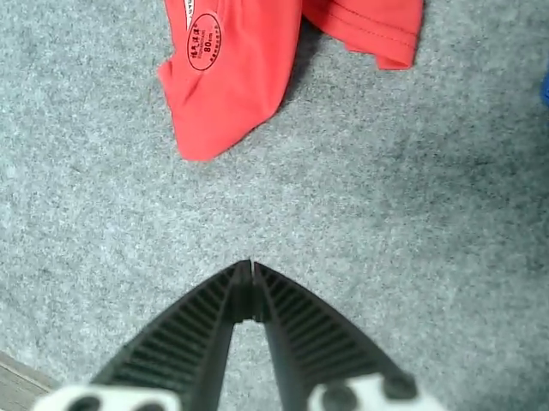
Pixel (180, 132) is at a depth of 24.5 cm.
Between pixel (266, 253) and pixel (30, 378), the nearer to the camera turns out to be pixel (266, 253).
The camera sees pixel (134, 100) at a depth of 27.0 cm.
